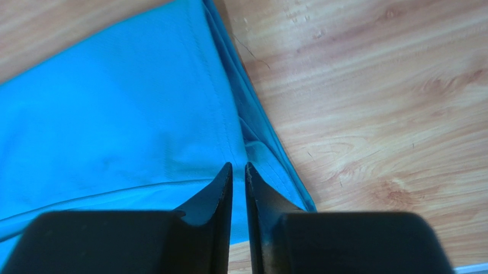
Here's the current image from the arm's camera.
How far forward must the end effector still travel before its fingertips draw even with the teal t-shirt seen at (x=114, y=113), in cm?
Roughly 4.3 cm.

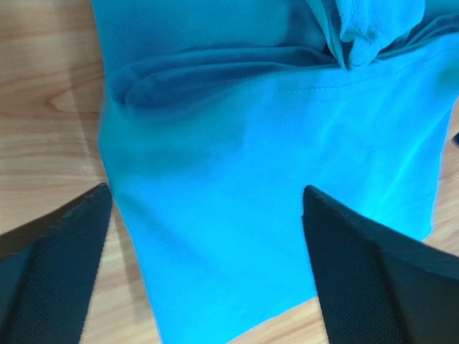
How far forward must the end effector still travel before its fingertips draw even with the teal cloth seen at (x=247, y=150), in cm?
Roughly 3.2 cm.

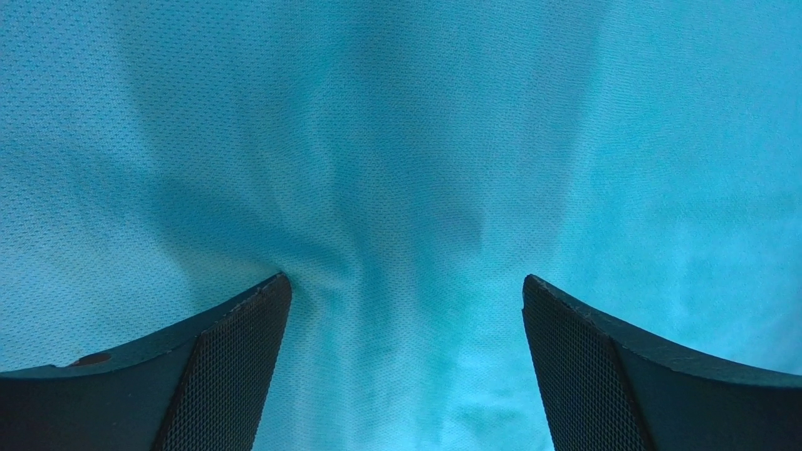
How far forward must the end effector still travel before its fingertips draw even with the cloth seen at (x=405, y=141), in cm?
Roughly 3.0 cm.

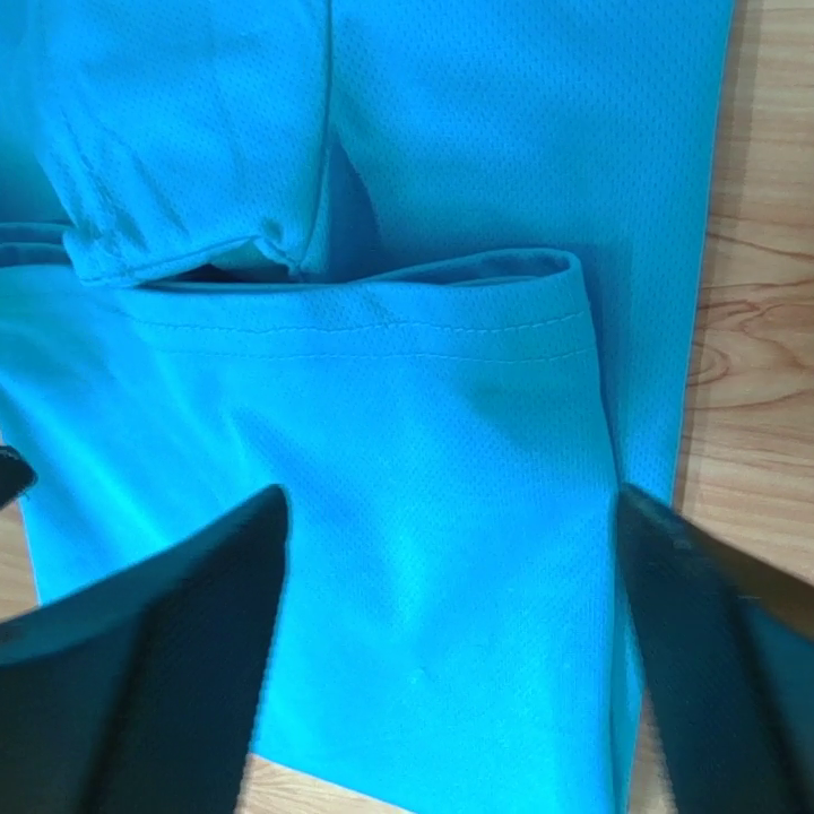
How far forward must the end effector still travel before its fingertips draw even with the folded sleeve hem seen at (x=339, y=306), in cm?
Roughly 3.6 cm.

